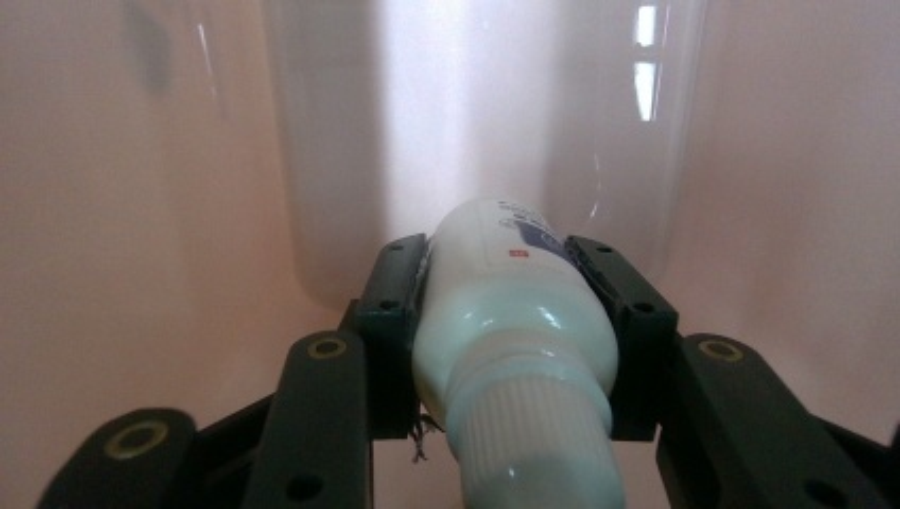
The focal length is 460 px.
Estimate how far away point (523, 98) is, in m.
0.157
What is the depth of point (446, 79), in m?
0.154
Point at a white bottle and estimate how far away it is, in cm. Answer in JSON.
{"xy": [514, 350], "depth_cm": 6.6}
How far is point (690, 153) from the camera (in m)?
0.164
